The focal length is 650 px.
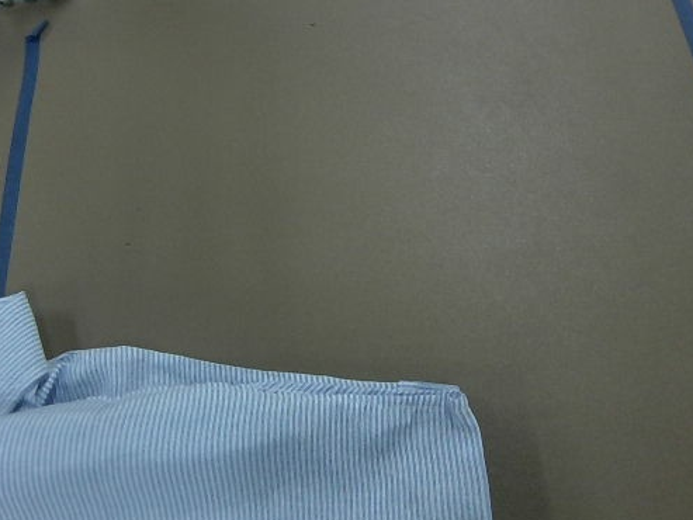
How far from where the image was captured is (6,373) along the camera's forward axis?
1.088 ft

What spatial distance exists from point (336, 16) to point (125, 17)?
0.14 metres

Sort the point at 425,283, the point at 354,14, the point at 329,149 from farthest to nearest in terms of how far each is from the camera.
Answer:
the point at 354,14
the point at 329,149
the point at 425,283

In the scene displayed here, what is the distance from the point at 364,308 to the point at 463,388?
0.06m

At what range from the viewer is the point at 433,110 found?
366 millimetres

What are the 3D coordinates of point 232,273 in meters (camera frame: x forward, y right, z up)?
(0.342, -0.060, -0.007)

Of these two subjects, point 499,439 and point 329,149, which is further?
point 329,149

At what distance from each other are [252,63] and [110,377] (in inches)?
7.89

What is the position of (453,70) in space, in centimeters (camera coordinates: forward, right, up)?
(37.5, 6.2, 11.0)

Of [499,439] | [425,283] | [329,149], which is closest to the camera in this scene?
[499,439]

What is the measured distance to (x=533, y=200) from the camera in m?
0.34

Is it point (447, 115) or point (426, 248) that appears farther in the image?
point (447, 115)

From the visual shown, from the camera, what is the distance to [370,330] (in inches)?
12.70

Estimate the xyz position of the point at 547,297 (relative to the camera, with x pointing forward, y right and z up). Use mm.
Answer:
(320, 97, -18)

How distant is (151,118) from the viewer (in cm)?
38.5

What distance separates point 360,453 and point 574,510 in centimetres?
9.4

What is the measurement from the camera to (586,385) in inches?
11.94

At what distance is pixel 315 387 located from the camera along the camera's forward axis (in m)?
0.31

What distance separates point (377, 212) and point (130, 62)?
191 millimetres

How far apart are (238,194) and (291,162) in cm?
3.5

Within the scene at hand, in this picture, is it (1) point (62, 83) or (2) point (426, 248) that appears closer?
(2) point (426, 248)

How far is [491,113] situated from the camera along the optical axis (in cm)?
36.2

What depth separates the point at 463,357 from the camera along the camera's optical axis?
0.31m
